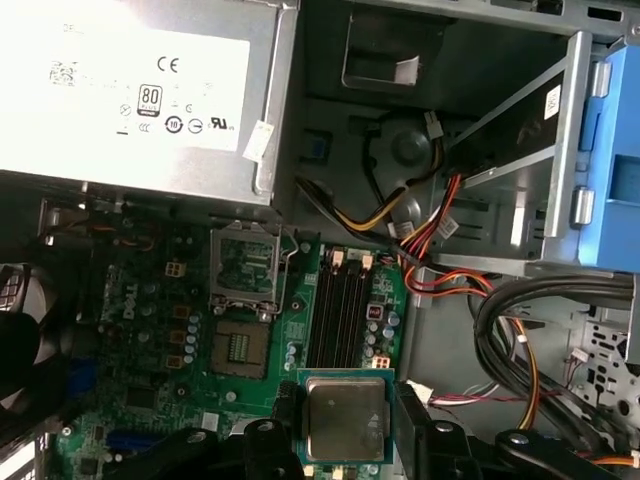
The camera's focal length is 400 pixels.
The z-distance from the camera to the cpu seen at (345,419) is 15.1 centimetres.
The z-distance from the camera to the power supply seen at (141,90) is 15.0 centimetres.
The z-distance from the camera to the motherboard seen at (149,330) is 28.8 centimetres.
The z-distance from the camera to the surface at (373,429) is 15.1 centimetres.
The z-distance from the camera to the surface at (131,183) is 15.0 centimetres.
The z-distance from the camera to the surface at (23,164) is 14.9 centimetres.
